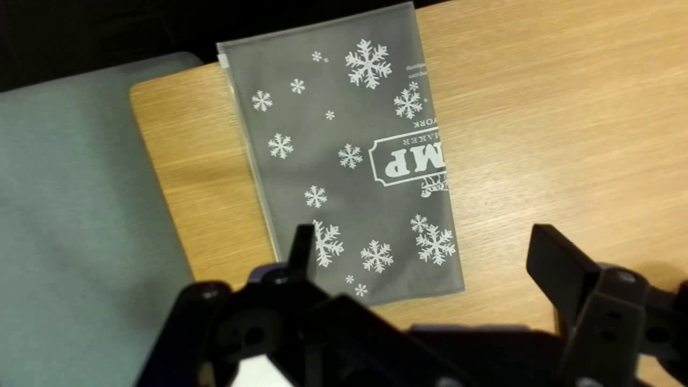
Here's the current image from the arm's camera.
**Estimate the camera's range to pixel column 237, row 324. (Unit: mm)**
approx. 110 mm

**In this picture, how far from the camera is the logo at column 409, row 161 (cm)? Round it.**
approx. 37 cm

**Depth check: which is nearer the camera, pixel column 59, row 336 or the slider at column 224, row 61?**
the slider at column 224, row 61

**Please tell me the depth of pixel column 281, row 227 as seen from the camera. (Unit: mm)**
approx. 373 mm

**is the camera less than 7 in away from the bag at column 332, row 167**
no

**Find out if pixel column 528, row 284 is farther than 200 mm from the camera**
yes

